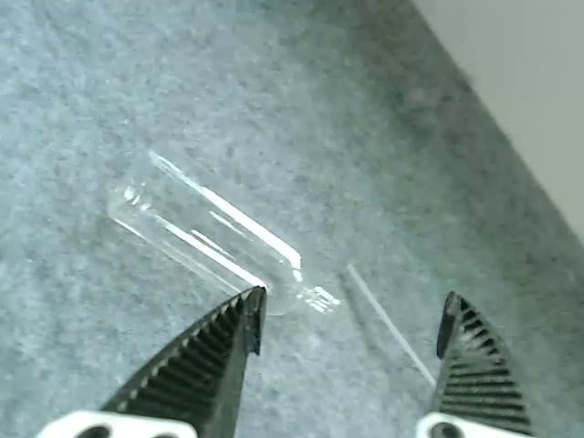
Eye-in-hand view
Question: Along the viewing direction, how far away is the bottle at (212, 235)?
Answer: 21.3 cm.

Question: Along the viewing direction, how far away is the spot at (524, 87)?
Answer: 33.6 cm.

Question: Along the viewing direction, how far away is the spot at (509, 188)?
Answer: 33.2 cm.

Question: Along the viewing direction, how far away is the spot at (333, 315)?
Answer: 22.5 cm.

Question: Along the viewing direction, how far away is the spot at (73, 233)?
Answer: 18.6 cm.

Question: Along the viewing direction, how far away is the spot at (515, 265)?
Answer: 29.9 cm.

Question: need distance the spot at (195, 403) to the bottle at (212, 235)
Answer: 13.7 cm.

Question: Check: the spot at (195, 403) nearer than 3 cm to camera?
Answer: No.

